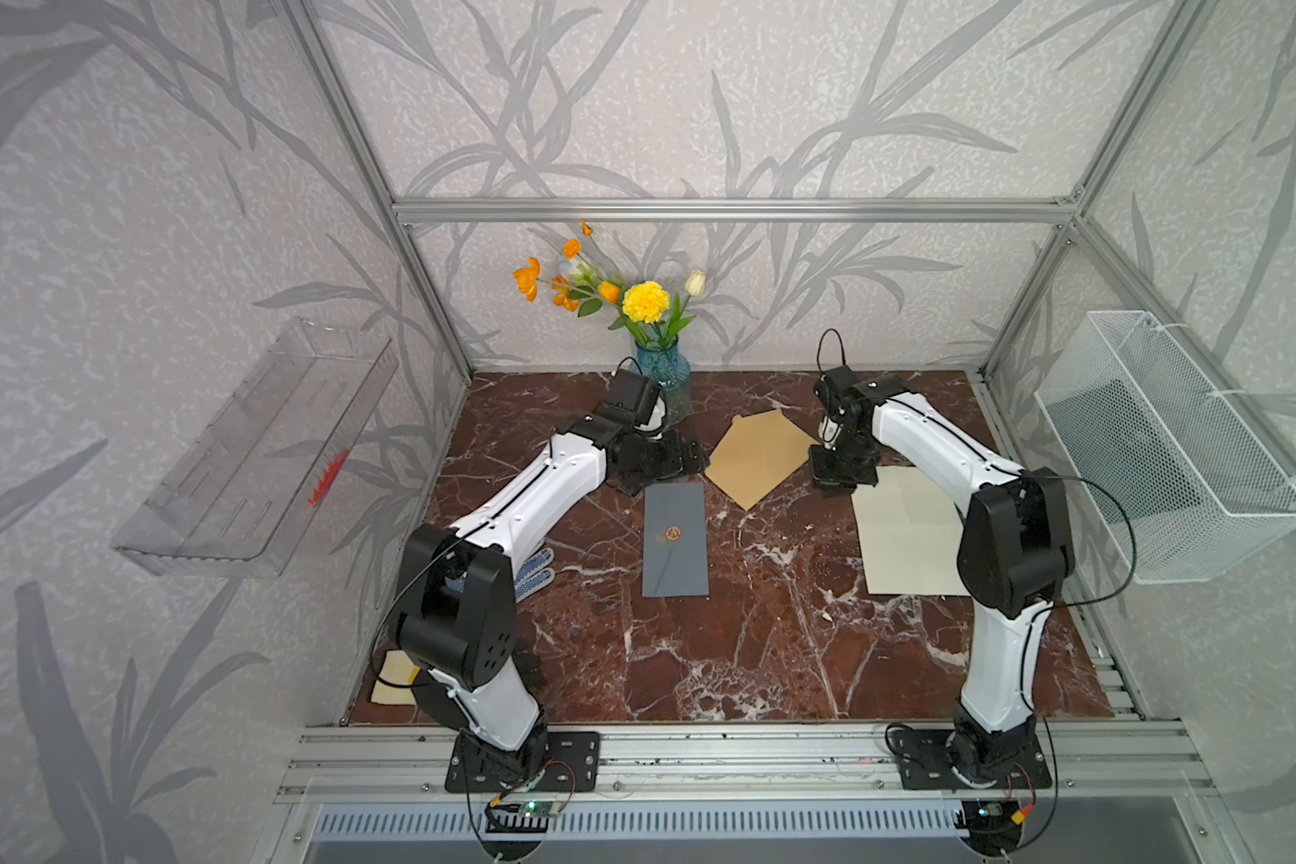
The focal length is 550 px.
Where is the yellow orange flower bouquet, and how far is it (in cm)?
(580, 281), 102.9 cm
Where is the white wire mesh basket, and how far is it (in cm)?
(1202, 505), 60.7 cm
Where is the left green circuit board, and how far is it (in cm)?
(525, 816), 72.5 cm
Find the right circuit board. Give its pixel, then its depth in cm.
(992, 829), 70.2 cm
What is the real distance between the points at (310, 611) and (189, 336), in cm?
41.6
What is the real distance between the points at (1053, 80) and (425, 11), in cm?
91.3
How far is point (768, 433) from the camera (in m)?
1.117
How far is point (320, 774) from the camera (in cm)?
74.7
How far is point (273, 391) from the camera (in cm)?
73.1
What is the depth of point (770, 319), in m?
1.183
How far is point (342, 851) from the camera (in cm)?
70.0
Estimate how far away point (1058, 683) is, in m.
0.822
